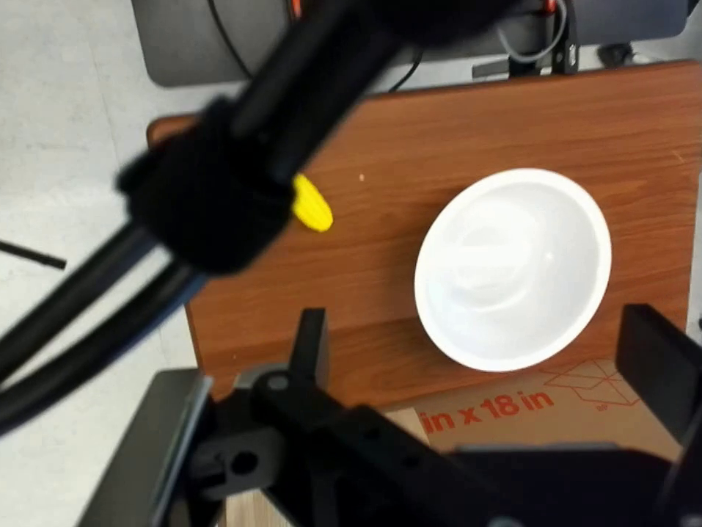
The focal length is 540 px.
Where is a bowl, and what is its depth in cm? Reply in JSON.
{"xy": [514, 255], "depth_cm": 58.2}
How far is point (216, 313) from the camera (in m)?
0.557
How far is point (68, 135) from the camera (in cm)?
120.2
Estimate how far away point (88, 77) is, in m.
1.181
